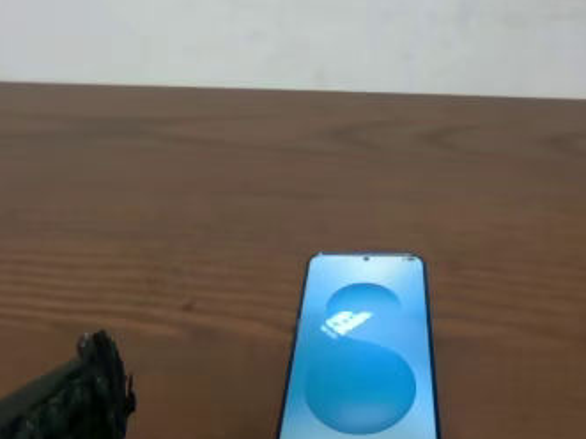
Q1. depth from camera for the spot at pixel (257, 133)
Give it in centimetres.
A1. 53.2

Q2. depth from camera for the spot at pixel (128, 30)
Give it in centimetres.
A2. 60.2

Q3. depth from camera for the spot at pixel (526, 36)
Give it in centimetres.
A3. 54.5

